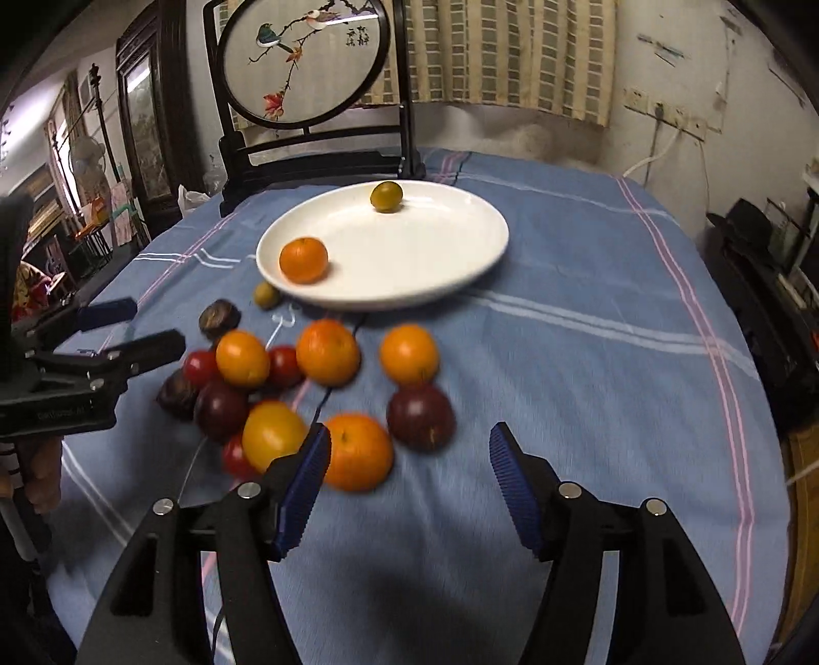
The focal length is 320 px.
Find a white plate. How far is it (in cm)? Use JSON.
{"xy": [413, 255], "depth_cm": 30.7}
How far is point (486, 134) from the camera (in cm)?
88.9
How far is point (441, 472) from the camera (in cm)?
16.6
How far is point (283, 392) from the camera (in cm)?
21.0
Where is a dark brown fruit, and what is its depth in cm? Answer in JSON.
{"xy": [419, 412], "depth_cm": 15.9}
